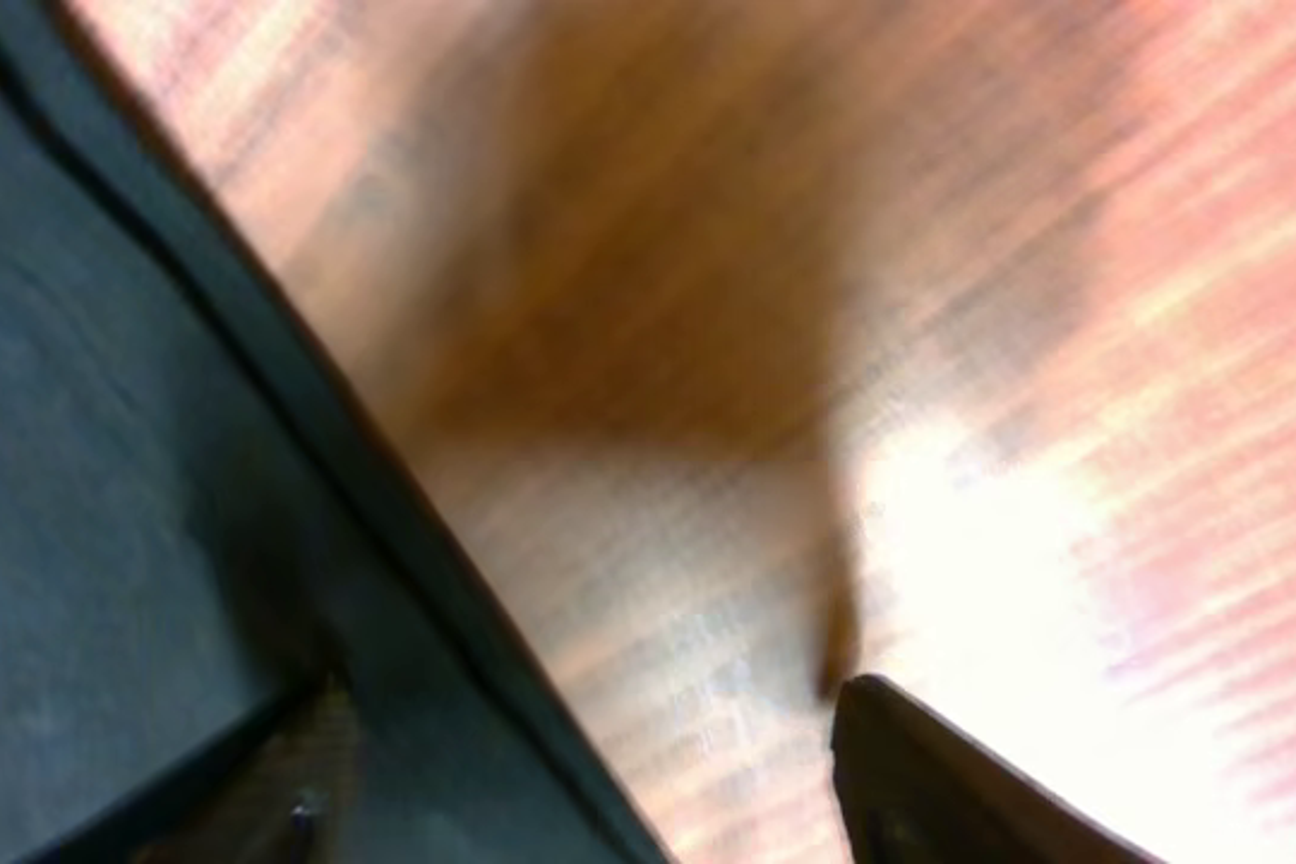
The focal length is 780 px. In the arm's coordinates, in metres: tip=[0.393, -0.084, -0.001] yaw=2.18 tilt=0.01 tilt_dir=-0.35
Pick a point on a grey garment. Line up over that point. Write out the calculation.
Grey garment: pixel (73, 469)
Going straight down, the gripper lands at: (590, 669)
Offset right in the picture ≈ -0.061 m
Offset up in the picture ≈ 0.028 m
Picture right, in the arm's axes = (cos(yaw), sin(yaw)) = (cos(2.18), sin(2.18)) = (-0.572, 0.820)
Picture up, in the arm's axes = (-sin(yaw), cos(yaw)) = (-0.820, -0.572)
Move = offset right × picture right + offset up × picture up = -0.061 × (-0.572, 0.820) + 0.028 × (-0.820, -0.572) = (0.012, -0.066) m
Target = tip + move = (0.393, -0.084) + (0.012, -0.066) = (0.405, -0.150) m
Length of the move = √(0.012² + (-0.066)²) = 0.067 m
Lined up already (within 0.02 m)? 0.067 ≥ 0.02, so no
